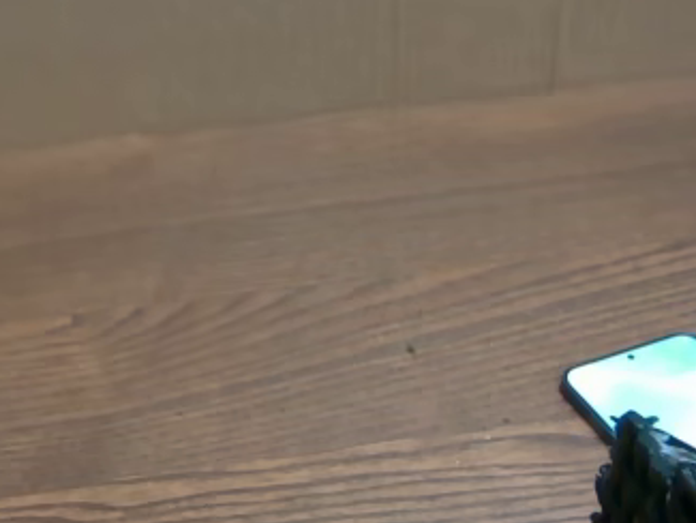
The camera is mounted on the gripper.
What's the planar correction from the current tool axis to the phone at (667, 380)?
right 170 mm, then down 132 mm

